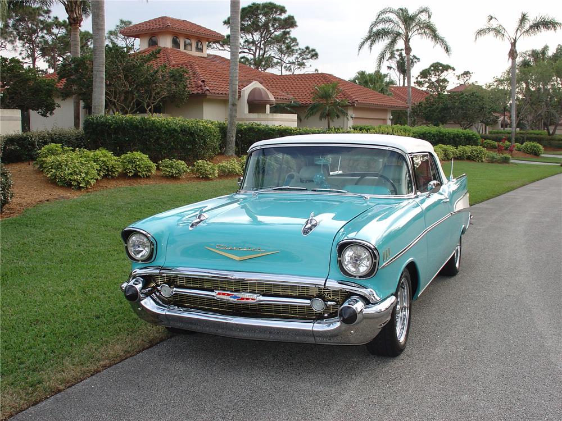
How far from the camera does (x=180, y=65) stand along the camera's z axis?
23891 millimetres

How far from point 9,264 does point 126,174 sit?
5848 mm

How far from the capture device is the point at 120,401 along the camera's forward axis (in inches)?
137

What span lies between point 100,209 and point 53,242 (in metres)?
1.93

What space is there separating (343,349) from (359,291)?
94 centimetres

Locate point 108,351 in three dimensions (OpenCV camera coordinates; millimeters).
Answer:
(-1335, 1088, 4211)

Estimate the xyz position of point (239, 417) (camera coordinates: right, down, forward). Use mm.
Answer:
(-248, 1244, 3266)

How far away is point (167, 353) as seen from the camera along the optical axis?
424 cm

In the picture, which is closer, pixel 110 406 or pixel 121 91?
pixel 110 406

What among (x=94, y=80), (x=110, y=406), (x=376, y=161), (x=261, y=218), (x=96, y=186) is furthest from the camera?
(x=94, y=80)

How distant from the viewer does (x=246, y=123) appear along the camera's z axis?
766 inches

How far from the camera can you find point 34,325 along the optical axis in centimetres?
467

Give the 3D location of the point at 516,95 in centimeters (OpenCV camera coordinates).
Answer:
(2179, -1068, 5038)

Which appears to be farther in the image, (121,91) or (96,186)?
(121,91)

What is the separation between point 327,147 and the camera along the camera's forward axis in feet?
16.7

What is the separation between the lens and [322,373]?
3.88 metres

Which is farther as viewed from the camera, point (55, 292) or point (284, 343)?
point (55, 292)

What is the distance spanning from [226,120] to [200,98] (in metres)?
2.08

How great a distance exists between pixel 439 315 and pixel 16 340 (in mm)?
3690

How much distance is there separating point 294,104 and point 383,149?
25.9 m

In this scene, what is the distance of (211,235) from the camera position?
391 cm

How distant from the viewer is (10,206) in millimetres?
9156

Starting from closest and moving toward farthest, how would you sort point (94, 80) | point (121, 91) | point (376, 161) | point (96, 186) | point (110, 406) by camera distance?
point (110, 406) < point (376, 161) < point (96, 186) < point (94, 80) < point (121, 91)
